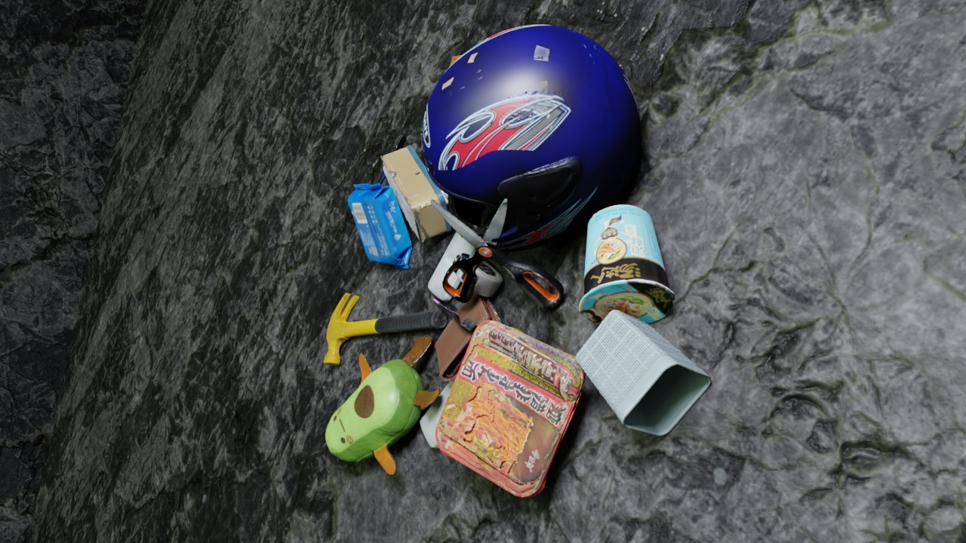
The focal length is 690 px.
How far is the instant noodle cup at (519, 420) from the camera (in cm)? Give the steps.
Edges: (538, 340), (481, 476)
Real span ≈ 18.7 cm
Span in the image = sqrt((538 - 481)^2 + (476 - 340)^2) = 147 px
Distance = focal length * real span / span in the image = 690 * 18.7 / 147 = 87.8 cm
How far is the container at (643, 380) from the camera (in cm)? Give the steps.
Edges: (591, 334), (685, 414)
Real span ≈ 13.8 cm
Span in the image = sqrt((685 - 591)^2 + (414 - 334)^2) = 123 px
Distance = focal length * real span / span in the image = 690 * 13.8 / 123 = 77.4 cm
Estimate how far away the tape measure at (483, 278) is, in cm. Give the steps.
Edges: (450, 267), (502, 284)
Real span ≈ 8.0 cm
Span in the image = sqrt((502 - 450)^2 + (284 - 267)^2) = 55 px
Distance = focal length * real span / span in the image = 690 * 8.0 / 55 = 100.4 cm
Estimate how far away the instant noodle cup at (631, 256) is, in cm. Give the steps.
Edges: (630, 204), (630, 315)
Real span ≈ 13.3 cm
Span in the image = 315 - 204 = 111 px
Distance = focal length * real span / span in the image = 690 * 13.3 / 111 = 82.7 cm
